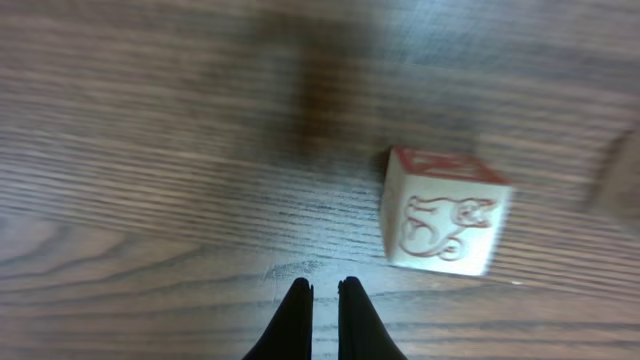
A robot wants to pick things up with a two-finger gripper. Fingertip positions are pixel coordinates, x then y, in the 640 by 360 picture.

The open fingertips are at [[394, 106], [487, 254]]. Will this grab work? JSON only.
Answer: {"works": true}

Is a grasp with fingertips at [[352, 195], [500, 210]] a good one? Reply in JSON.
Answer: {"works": true}

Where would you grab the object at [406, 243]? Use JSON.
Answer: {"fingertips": [[402, 277], [467, 92]]}

